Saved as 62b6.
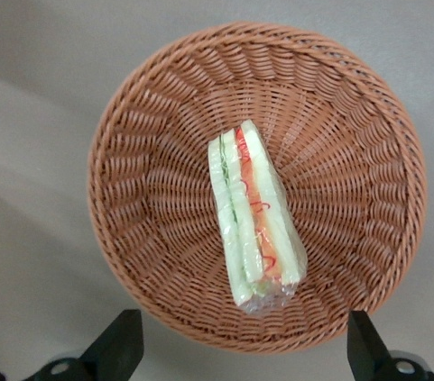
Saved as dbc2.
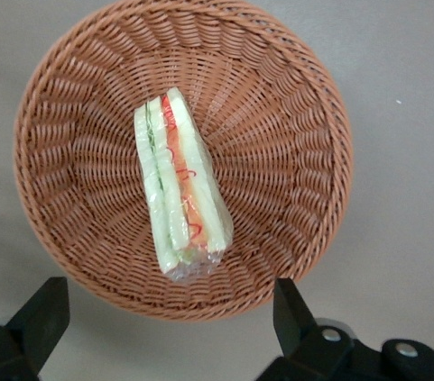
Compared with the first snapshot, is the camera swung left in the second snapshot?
no

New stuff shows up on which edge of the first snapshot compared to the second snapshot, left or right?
left

